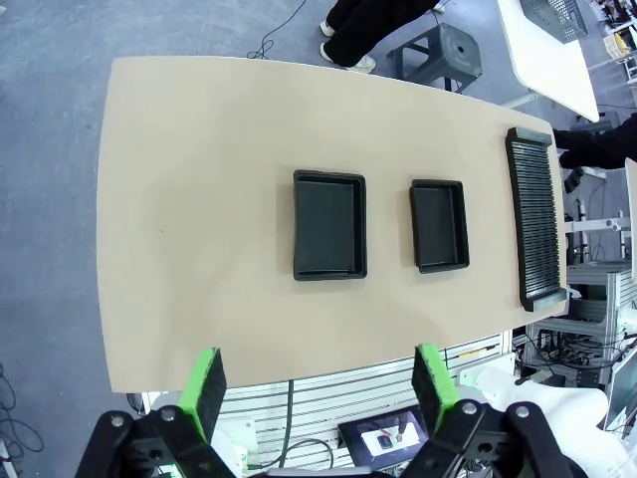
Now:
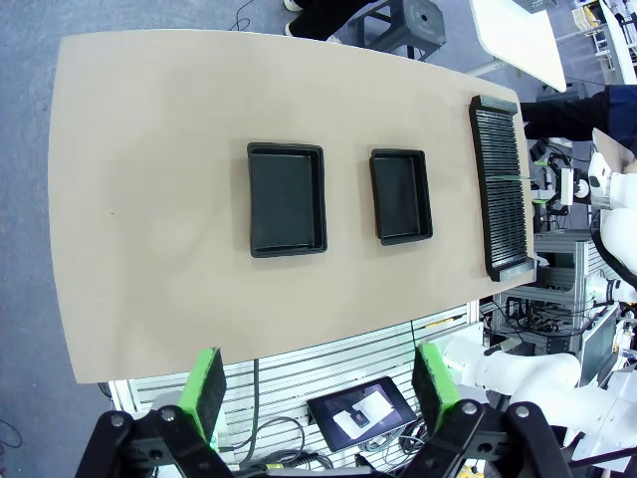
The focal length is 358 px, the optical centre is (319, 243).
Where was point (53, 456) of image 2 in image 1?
[74, 464]
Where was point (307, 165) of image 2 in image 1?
[349, 193]
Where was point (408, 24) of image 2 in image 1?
[445, 56]
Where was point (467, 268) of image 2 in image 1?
[501, 298]
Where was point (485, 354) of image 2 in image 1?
[515, 383]
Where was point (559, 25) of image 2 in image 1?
[591, 54]
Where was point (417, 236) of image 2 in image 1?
[454, 265]
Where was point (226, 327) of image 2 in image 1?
[265, 346]
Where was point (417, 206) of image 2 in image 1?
[454, 236]
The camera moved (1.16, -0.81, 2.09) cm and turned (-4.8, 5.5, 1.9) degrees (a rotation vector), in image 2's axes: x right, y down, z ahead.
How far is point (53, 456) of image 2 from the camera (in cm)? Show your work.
Same point in image 1: (74, 464)
Lens distortion: too large to triangulate
Depth by eye ~ 109.5 cm
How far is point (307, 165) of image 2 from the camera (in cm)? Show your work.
Same point in image 1: (349, 193)
Lens distortion: small
With the camera's turn undone = (349, 193) rotated by (4.8, -5.5, -1.9) degrees = (313, 162)
Parallax in x = 313 - 307 = 6 px, too small to triangulate
Depth by eye ~ 64.1 cm
